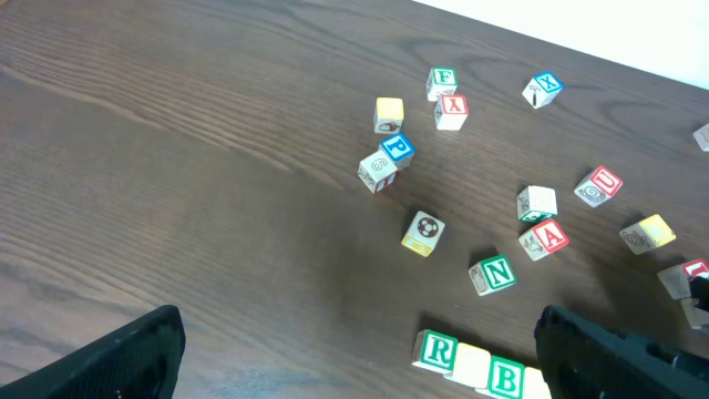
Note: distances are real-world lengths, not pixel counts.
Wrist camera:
From pixel (x=617, y=267) to pixel (x=637, y=146) it is 18 centimeters.
Between pixel (x=214, y=280) and pixel (x=418, y=182), the one that comes first in depth is pixel (x=214, y=280).
The camera is separated from pixel (x=617, y=267) by 39 centimeters.
Pixel (x=168, y=184) sits 38 centimeters from the camera.
From the viewpoint of this photo, pixel (x=524, y=52) is 52 centimeters away.
The depth of pixel (x=637, y=146) is 47 centimeters.
Pixel (x=236, y=84) is at a depth of 45 centimeters.
